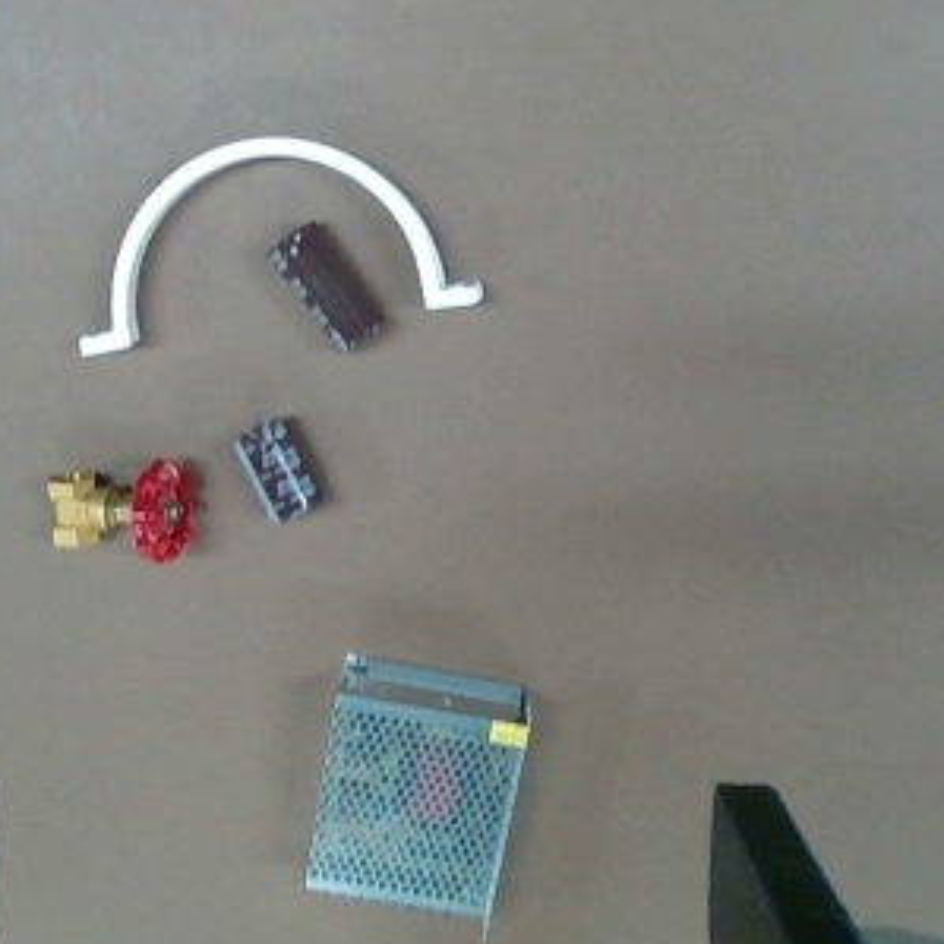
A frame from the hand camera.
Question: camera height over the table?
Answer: about 0.616 m

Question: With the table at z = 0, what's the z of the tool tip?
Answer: about 0.466 m

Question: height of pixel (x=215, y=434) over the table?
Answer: about 0.000 m

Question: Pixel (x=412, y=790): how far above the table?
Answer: about 0.035 m

